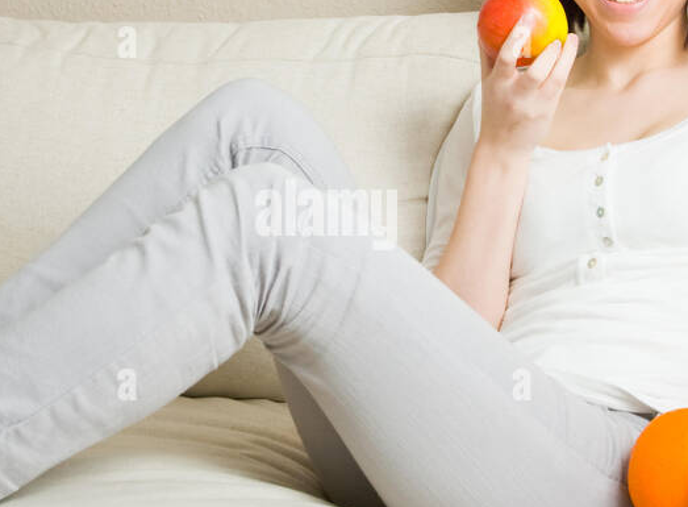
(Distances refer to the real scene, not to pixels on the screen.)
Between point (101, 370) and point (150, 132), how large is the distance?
27.5 inches

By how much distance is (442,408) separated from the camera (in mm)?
1304

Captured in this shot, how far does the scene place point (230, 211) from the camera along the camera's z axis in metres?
1.30

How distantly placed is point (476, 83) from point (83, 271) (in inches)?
25.3

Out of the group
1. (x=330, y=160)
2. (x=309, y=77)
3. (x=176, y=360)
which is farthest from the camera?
(x=309, y=77)

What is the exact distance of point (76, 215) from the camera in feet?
6.30

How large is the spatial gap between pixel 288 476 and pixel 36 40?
798 mm

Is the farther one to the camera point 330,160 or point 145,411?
point 330,160

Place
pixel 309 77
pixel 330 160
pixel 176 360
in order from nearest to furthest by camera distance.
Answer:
pixel 176 360, pixel 330 160, pixel 309 77

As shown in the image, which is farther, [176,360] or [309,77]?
[309,77]

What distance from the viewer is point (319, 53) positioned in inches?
77.5

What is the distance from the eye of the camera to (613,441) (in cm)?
142

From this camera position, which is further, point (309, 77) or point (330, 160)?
point (309, 77)

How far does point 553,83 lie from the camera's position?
5.29 feet

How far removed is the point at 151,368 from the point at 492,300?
510 mm

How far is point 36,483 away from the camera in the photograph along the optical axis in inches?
59.0

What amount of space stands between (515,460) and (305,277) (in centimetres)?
25

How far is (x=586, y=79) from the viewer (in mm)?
1803

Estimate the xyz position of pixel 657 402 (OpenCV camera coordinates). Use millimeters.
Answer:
(320, 152, 1507)

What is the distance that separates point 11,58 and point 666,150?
0.91 m

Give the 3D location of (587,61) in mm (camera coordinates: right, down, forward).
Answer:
(303, -239, 1837)

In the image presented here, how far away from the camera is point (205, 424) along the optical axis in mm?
1761

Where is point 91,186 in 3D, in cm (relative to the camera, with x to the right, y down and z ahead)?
(-33, -9, 190)
